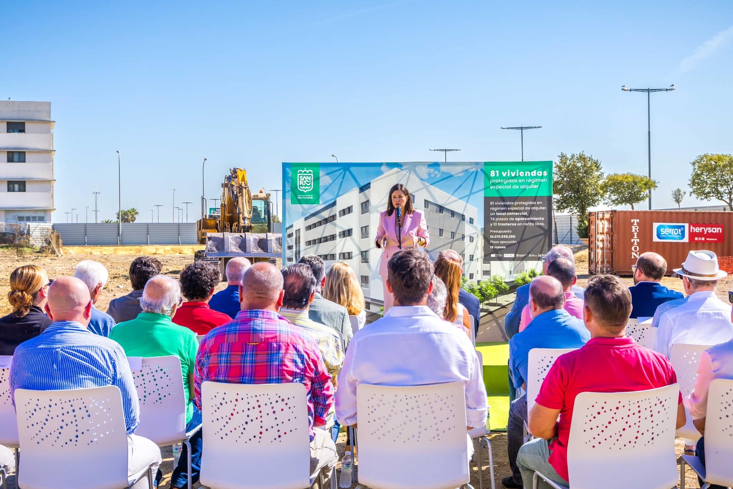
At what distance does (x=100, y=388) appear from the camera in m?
2.81

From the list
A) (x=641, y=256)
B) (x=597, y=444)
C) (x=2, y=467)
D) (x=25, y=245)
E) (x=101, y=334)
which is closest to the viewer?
(x=597, y=444)

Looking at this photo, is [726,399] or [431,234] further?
[431,234]

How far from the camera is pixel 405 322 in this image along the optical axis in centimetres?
306

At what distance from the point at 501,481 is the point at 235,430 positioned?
232 centimetres

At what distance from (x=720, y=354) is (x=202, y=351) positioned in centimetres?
240

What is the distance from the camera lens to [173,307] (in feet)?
13.1

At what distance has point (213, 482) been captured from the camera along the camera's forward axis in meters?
2.95

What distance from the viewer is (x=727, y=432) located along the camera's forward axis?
9.76ft

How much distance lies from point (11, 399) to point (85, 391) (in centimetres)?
123

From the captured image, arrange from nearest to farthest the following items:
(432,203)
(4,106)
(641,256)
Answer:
1. (641,256)
2. (432,203)
3. (4,106)

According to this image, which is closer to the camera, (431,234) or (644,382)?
(644,382)

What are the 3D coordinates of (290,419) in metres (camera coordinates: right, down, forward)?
(-0.33, 0.75, 2.89)

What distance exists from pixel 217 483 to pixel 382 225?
16.8 feet

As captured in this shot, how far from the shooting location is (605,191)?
1549 inches

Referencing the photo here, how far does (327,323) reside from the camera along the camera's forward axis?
4.46 m

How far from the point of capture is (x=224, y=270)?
22653 mm

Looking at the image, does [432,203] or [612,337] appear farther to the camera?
[432,203]

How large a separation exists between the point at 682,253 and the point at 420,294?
81.4 ft

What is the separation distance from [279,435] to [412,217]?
5.04 meters

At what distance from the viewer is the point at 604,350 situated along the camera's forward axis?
2757 mm

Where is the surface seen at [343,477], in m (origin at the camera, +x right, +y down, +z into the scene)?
(-0.15, 1.57, 4.57)

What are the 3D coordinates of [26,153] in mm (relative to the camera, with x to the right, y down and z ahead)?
(-26135, -6965, 51023)
